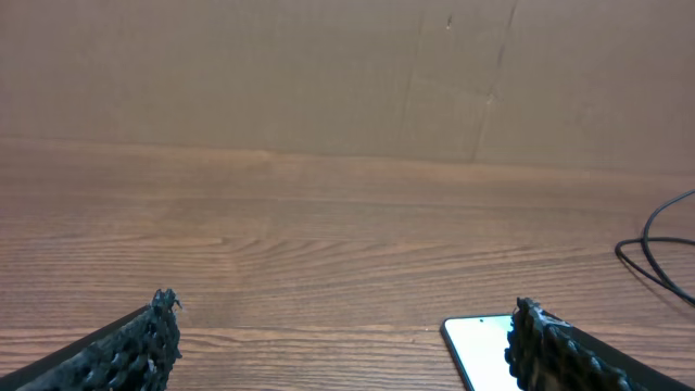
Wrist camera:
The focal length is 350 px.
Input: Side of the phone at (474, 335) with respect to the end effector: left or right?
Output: right
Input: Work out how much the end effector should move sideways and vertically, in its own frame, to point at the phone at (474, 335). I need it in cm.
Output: 11 to the right; 17 down
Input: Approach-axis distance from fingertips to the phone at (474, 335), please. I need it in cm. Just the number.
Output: 15
